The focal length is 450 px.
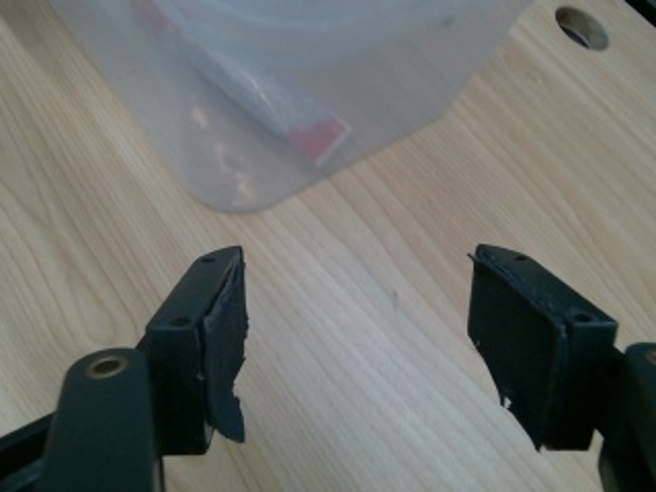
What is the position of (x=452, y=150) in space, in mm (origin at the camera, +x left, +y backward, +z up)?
(-69, -250, 53)

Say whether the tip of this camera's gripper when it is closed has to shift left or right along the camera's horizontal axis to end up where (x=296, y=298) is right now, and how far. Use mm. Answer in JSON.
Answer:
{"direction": "left", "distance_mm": 21}

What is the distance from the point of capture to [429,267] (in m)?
0.211

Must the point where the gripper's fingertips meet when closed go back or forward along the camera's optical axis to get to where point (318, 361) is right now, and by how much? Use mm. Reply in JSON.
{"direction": "forward", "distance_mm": 65}

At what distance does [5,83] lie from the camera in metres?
0.192

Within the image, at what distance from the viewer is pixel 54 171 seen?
7.14 inches

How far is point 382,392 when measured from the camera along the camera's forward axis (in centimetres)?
18.0

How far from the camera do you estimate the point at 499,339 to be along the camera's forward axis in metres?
0.086

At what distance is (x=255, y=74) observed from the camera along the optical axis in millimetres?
228

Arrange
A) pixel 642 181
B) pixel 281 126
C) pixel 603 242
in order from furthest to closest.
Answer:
pixel 642 181 → pixel 603 242 → pixel 281 126

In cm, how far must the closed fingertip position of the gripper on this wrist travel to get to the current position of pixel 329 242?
9.0

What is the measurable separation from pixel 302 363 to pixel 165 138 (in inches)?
4.65

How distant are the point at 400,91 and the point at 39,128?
17.8 centimetres

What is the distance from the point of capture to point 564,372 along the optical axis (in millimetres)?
69

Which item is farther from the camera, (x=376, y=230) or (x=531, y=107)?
(x=531, y=107)

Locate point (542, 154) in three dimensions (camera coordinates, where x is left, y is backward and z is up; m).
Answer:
(-0.129, -0.270, 0.055)

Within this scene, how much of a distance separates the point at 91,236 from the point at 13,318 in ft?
0.129

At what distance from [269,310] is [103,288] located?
0.209ft

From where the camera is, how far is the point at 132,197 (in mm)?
186

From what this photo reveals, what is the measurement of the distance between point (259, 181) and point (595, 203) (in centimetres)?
19.9

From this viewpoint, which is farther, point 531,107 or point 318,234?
point 531,107

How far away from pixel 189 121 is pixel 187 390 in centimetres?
16.7

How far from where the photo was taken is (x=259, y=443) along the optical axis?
0.160 metres

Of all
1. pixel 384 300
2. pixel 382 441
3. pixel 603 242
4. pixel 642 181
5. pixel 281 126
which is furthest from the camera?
pixel 642 181

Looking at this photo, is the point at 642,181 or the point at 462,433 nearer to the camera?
the point at 462,433

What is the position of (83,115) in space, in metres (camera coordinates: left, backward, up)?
(0.109, -0.196, 0.058)

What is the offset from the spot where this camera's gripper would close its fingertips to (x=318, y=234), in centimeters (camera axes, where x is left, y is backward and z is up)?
(1.2, -9.0, 1.2)
